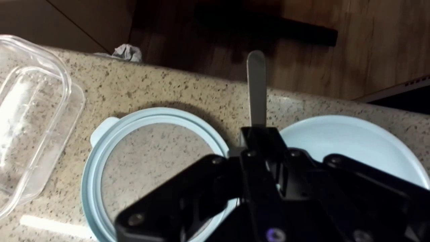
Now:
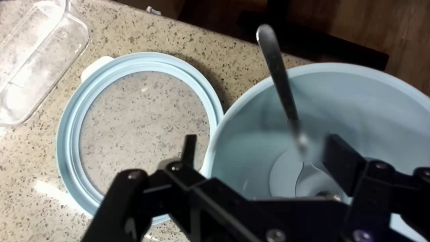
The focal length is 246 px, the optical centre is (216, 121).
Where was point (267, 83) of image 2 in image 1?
hidden
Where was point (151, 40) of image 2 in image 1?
[148, 93]
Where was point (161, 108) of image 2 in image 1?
[172, 155]
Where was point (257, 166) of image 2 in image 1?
hidden
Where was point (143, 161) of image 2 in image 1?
hidden
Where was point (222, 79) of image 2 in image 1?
[222, 120]
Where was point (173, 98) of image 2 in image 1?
[182, 145]
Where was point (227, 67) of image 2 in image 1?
[224, 108]
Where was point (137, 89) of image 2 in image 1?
[146, 141]
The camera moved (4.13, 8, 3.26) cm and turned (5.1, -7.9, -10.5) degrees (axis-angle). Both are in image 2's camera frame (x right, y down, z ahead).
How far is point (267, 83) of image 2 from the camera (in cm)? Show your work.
In image 1: hidden, so can't triangulate
Depth ≈ 20.3 cm
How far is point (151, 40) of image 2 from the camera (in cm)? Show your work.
In image 1: (148, 93)
Lens distortion: small
With the camera's turn undone = (148, 93) rotated by (-5.1, 7.9, 10.5) degrees = (188, 107)
Disparity in y = 107 - 40 = 67 px
Pixels from centre = 107 - 121 = -14 px
Depth = (focal length * move down - pixels from centre * move ahead) / disparity = (246 * 8 - (-14) * 3.26) / 67 = (1968 - (-45.64)) / 67 = 2013.64 / 67 = 30.1 cm
